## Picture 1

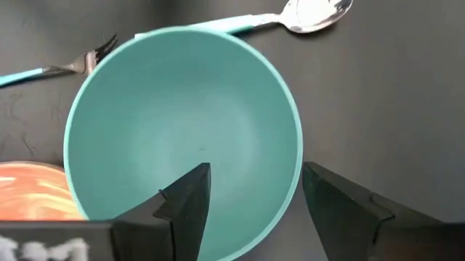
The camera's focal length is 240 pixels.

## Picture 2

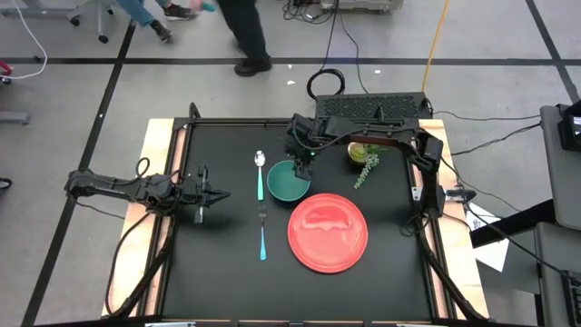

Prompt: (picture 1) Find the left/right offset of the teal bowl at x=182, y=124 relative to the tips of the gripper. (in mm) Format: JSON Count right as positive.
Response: {"right_mm": -56}

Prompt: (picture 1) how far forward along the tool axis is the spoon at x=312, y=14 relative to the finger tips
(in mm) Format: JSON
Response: {"answer_mm": 134}

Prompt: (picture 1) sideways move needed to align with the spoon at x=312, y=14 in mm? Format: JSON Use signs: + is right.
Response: {"right_mm": 59}

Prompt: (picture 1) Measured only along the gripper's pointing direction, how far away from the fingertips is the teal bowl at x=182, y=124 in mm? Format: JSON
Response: {"answer_mm": 102}

